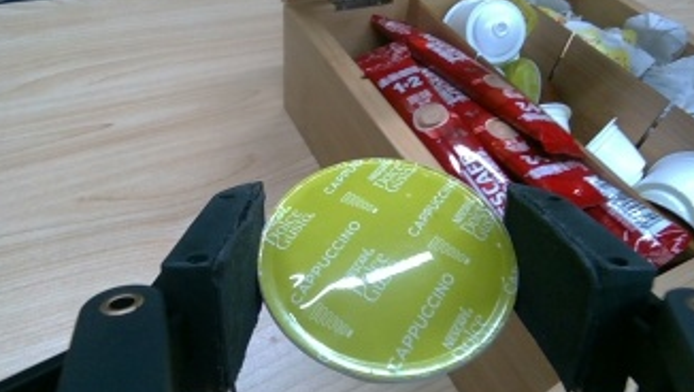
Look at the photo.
Work out how far the green coffee capsule seen at x=388, y=265 is from the camera's viewpoint. (in inches) Reply in plain English.

Approximately 3.3 in.

How much distance separates the camera from point x=103, y=171 (inches)? Reply in plain English.

Point x=103, y=171 sits about 10.3 in away.

How far is the green coffee capsule seen at x=388, y=265 to point x=290, y=331 (inches)? Reply in plain English.

About 0.8 in, straight-line.

